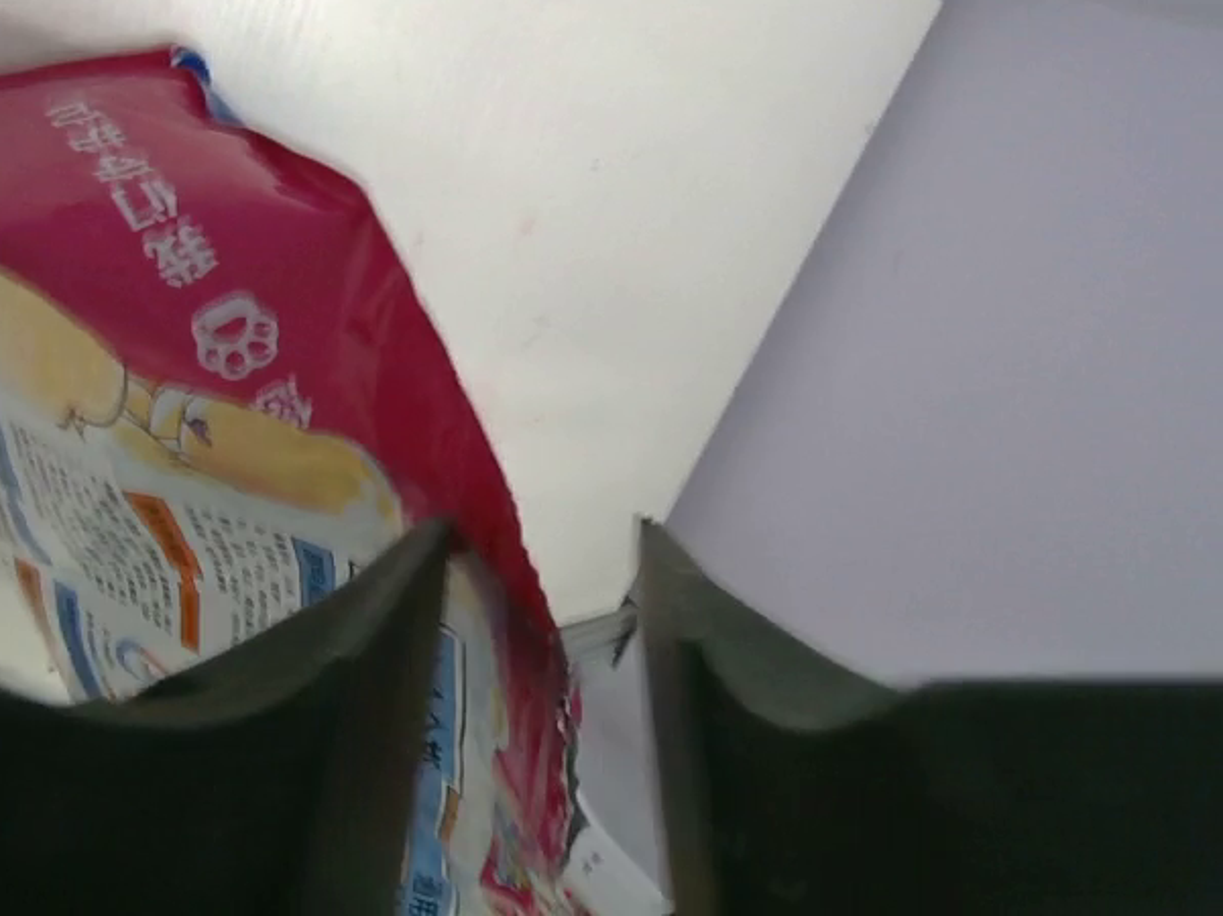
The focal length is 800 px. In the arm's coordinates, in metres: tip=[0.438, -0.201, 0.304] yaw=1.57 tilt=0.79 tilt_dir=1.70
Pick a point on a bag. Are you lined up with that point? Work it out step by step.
Bag: pixel (208, 402)
Going straight down, the gripper lands at: (17, 111)
Error right in the image ~ -0.028 m (measured in the arm's xy plane; from this camera angle, the point appears right of the landing spot)
Error up in the image ~ 0.006 m (measured in the arm's xy plane; from this camera angle, the point appears below the landing spot)
Image right, in the arm's axes = (cos(yaw), sin(yaw)) = (cos(1.57), sin(1.57)) = (0.001, 1.000)
Image up, in the arm's axes = (-sin(yaw), cos(yaw)) = (-1.000, 0.001)
Move = error right * image right + error up * image up = -0.028 * (0.001, 1.000) + 0.006 * (-1.000, 0.001) = (-0.006, -0.028) m
Target = tip + move = (0.438, -0.201) + (-0.006, -0.028) = (0.432, -0.229) m
Length of the move = sqrt((-0.006)**2 + (-0.028)**2) = 0.029 m
Lined up (within 0.02 m)? 0.029 >= 0.02, so no
